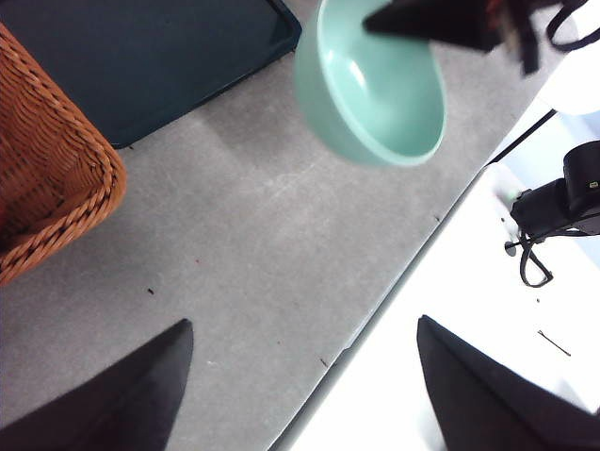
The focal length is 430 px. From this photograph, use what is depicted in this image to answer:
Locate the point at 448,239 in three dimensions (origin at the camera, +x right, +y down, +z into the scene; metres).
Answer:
(0.168, 0.015, 0.481)

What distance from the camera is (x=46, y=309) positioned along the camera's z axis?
0.300m

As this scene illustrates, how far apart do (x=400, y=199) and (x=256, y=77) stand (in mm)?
200

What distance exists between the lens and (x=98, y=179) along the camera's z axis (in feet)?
0.948

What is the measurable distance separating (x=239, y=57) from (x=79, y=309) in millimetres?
280

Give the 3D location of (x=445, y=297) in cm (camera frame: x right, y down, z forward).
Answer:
(15.4, 7.6, 45.1)

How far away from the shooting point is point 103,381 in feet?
0.288

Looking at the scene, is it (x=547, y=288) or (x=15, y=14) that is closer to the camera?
(x=15, y=14)

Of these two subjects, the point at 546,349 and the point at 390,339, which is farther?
the point at 546,349

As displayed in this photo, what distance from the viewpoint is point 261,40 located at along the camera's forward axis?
45.4 cm

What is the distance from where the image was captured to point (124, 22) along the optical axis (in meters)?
0.392

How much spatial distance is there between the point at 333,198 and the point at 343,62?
5.59 inches

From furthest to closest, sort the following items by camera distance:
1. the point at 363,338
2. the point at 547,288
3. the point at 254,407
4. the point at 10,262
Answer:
1. the point at 547,288
2. the point at 363,338
3. the point at 254,407
4. the point at 10,262

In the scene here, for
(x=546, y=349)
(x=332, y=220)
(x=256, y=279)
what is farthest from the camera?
(x=546, y=349)

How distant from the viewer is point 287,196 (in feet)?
1.347

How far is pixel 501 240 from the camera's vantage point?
51.7 centimetres

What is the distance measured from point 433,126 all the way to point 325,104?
0.310ft

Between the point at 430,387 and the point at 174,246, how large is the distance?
27.7 centimetres

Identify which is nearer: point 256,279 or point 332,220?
point 256,279

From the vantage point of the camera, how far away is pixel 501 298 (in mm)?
486

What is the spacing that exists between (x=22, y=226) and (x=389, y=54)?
292mm

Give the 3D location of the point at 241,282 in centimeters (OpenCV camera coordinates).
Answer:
(-5.0, 4.9, 36.5)

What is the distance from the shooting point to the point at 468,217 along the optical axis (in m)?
0.505
